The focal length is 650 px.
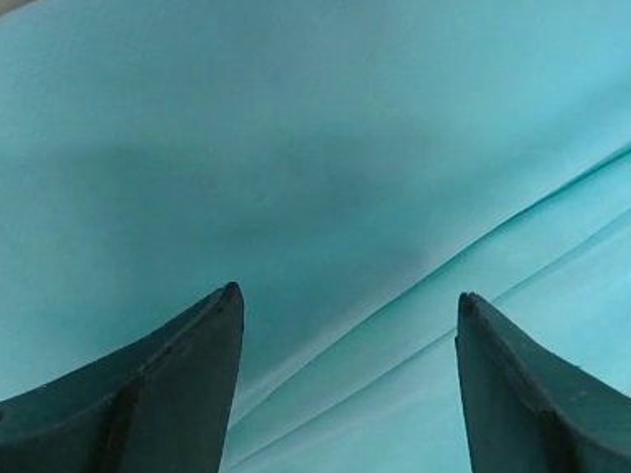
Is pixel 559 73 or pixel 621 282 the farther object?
pixel 621 282

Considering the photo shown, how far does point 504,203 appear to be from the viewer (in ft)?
0.64

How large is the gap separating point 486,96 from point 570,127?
0.03m

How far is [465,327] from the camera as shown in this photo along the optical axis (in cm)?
13.6

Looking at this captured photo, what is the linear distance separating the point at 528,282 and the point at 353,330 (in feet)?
0.23

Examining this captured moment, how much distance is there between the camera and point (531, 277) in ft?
0.71

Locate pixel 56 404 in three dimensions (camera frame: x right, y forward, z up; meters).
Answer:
(-0.032, 0.085, -0.021)

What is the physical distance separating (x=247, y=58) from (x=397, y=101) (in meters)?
0.04

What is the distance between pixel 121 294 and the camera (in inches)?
6.31

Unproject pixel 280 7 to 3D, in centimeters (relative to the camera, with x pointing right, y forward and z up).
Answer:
(-0.8, 15.1, 5.4)

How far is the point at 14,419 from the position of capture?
7.8 centimetres

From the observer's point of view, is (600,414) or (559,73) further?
(559,73)

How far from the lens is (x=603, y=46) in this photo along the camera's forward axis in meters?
0.19

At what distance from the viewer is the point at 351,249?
0.18 meters

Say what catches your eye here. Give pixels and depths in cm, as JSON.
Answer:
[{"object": "cloth", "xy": [392, 109], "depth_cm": 17.2}]

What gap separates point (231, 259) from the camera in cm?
16.5

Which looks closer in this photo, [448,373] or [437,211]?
[437,211]

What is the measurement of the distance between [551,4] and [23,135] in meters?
0.14
